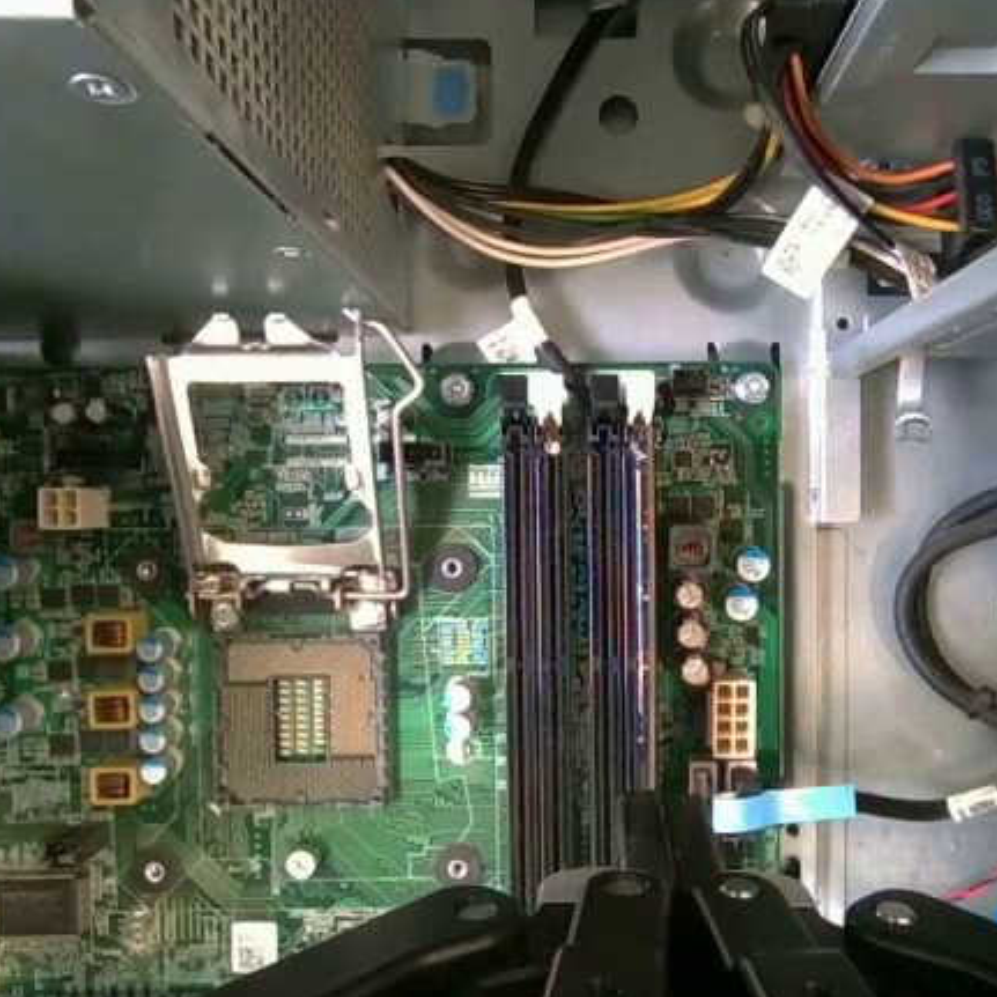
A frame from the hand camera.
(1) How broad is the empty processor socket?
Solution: Around 4.0 cm.
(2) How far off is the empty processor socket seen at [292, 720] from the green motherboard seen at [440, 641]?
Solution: Around 4.1 cm.
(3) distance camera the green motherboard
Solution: Around 22.5 cm.
